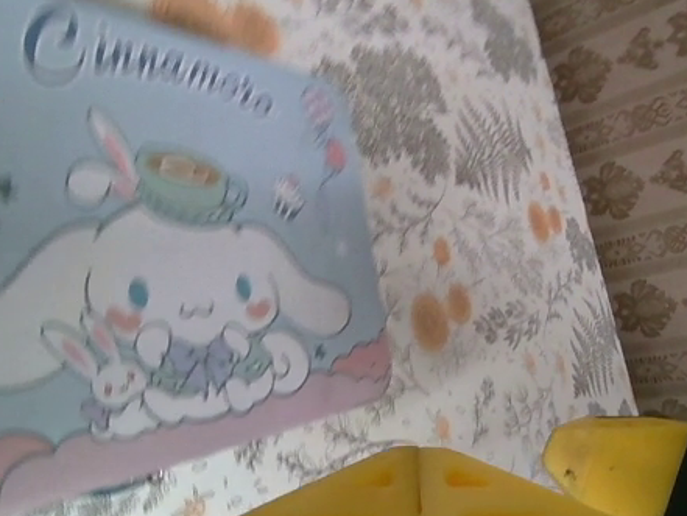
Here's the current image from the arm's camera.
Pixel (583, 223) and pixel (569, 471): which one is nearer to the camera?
pixel (569, 471)
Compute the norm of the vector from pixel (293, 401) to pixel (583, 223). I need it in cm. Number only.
52.2
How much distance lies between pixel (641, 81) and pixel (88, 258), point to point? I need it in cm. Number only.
65.0
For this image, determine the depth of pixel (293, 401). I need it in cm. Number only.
19.8
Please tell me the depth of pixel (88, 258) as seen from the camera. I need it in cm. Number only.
16.1
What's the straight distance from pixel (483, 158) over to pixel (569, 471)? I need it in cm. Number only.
31.8
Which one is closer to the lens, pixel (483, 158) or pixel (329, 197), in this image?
pixel (329, 197)
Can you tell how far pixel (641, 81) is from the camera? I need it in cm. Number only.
63.9
